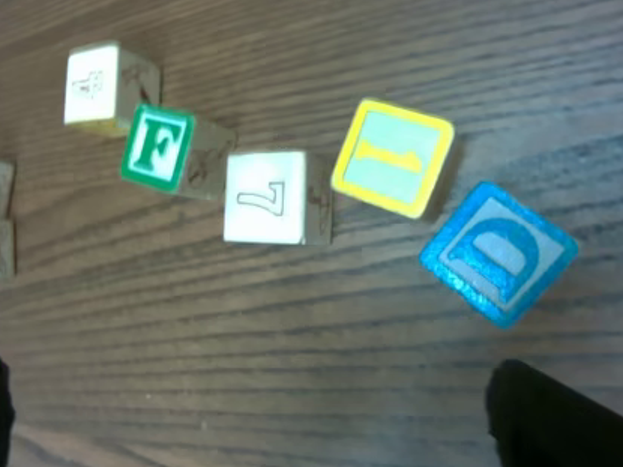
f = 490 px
[request] If this photo were flipped top-to-bottom, which side of the cream cube at pixel [276, 180] would the yellowish cube at pixel [394, 153] be on: left or right?
[reply] right
[request] If you swept your gaze across the photo from one side edge to the other, which edge, left or right, should you start from to reach the blue end block at pixel [500, 253] as late as possible?
[reply] left
[request] To carry the yellowish cube at pixel [394, 153] over to the blue end block at pixel [500, 253], should the arm head toward the left side of the frame?
[reply] no
